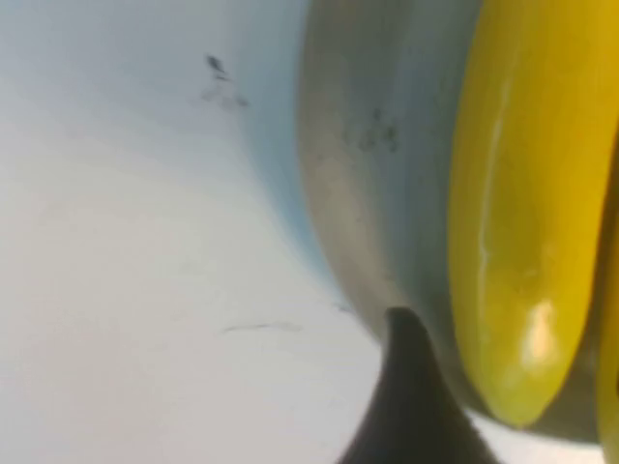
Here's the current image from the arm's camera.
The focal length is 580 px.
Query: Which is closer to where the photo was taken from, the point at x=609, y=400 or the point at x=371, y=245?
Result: The point at x=609, y=400.
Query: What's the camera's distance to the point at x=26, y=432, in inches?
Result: 8.0 in.
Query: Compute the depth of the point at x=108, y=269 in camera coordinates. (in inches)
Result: 7.5 in.
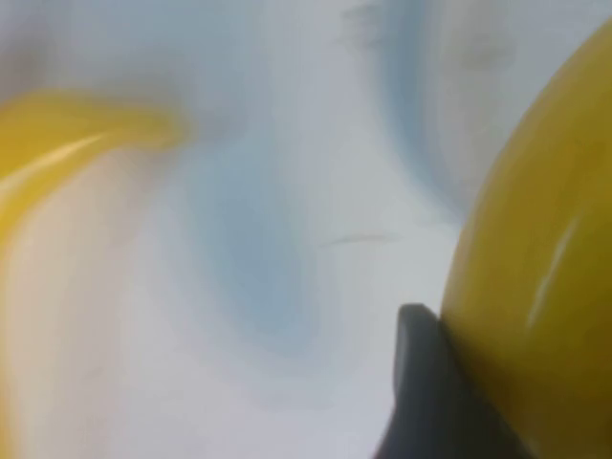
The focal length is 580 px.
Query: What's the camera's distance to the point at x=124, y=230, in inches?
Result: 8.7 in.
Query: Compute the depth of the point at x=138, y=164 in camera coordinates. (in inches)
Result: 8.6 in.
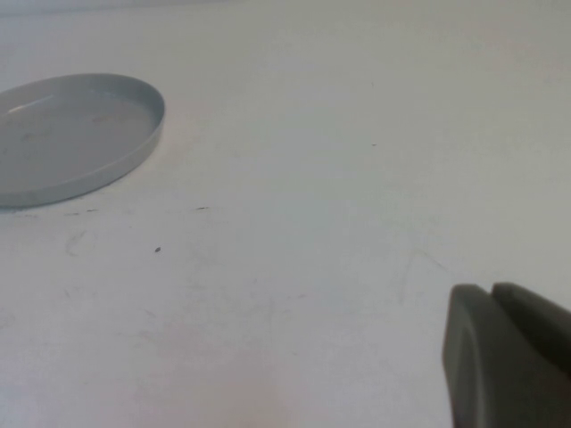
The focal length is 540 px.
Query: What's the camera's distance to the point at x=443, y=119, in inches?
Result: 18.2 in.
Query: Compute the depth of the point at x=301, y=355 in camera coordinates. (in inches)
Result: 11.2 in.
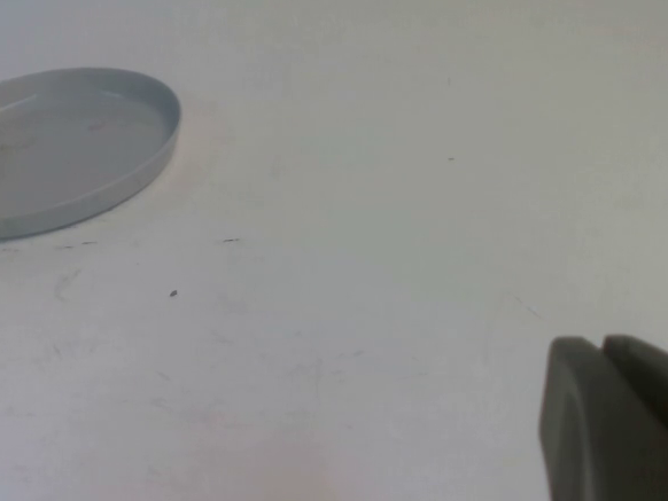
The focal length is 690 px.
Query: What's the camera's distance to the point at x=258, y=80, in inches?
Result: 21.3 in.
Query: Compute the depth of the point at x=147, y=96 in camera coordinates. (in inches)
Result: 20.1 in.
